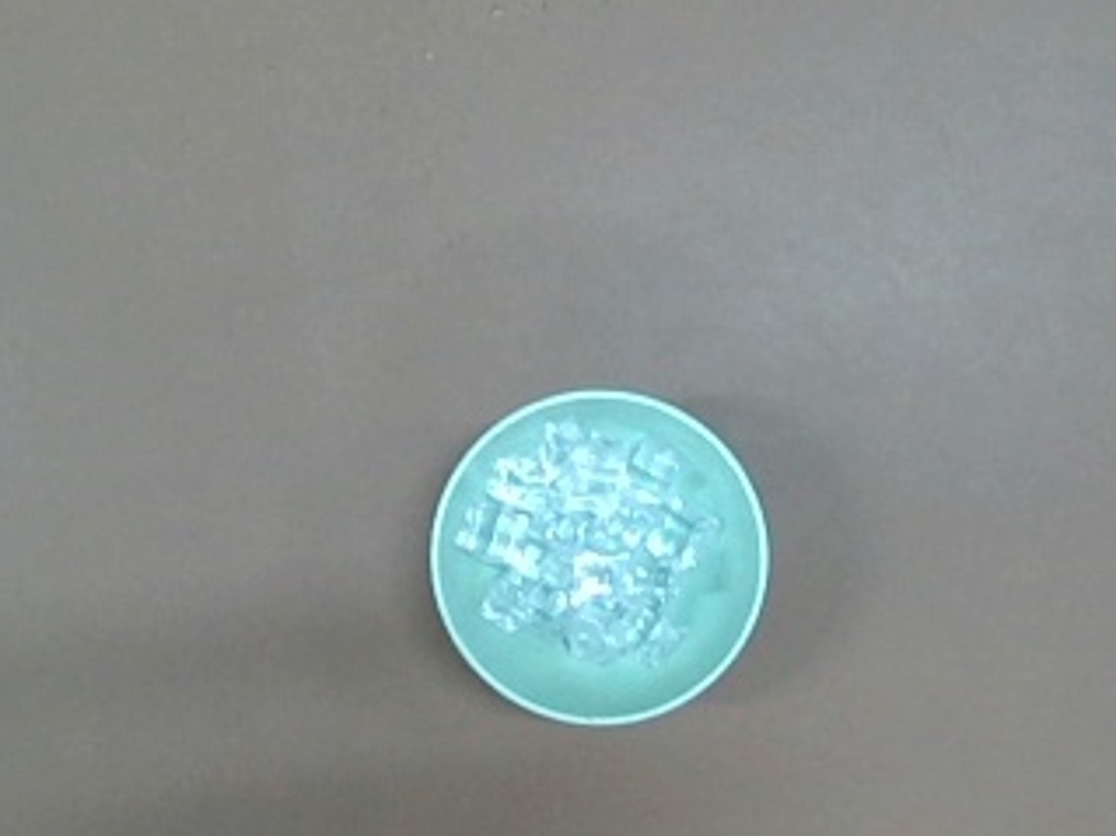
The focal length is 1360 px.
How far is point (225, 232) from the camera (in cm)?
57.8
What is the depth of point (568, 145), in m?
0.577
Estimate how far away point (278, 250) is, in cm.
57.9
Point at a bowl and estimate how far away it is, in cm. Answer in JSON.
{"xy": [530, 666], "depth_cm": 56.6}
